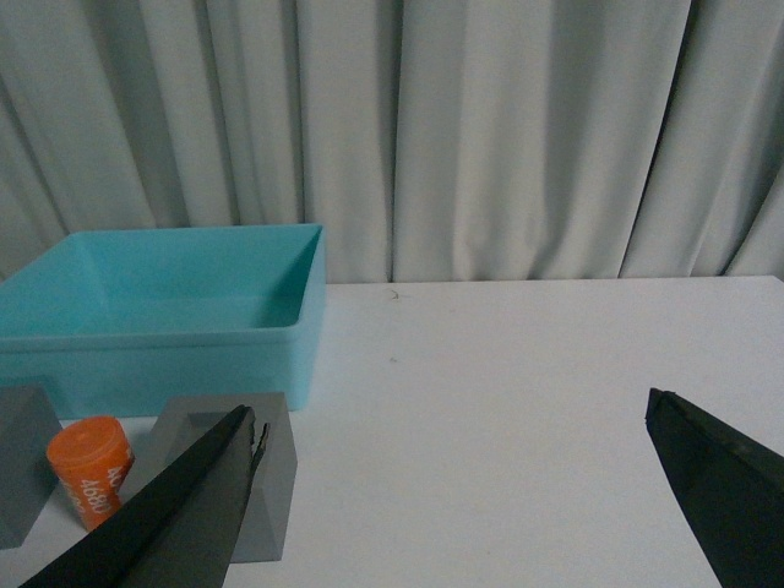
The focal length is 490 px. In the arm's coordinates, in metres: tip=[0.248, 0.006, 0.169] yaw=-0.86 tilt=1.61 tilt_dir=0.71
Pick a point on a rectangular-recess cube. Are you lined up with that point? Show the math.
Rectangular-recess cube: pixel (263, 491)
Spot straight below the gripper: below the image
Error right in the image: about -0.092 m
Error up in the image: about 0.136 m
Image right, in the arm's axes = (cos(yaw), sin(yaw)) = (cos(-0.86), sin(-0.86)) = (0.652, -0.758)
Image up, in the arm's axes = (-sin(yaw), cos(yaw)) = (0.758, 0.652)
Move = error right * image right + error up * image up = -0.092 * (0.652, -0.758) + 0.136 * (0.758, 0.652) = (0.043, 0.158) m
New position = tip + move = (0.248, 0.006) + (0.043, 0.158) = (0.291, 0.164) m
Distance to move = sqrt(0.043^2 + 0.158^2) = 0.164 m
Lined up (within 0.02 m)? 0.164 >= 0.02, so no
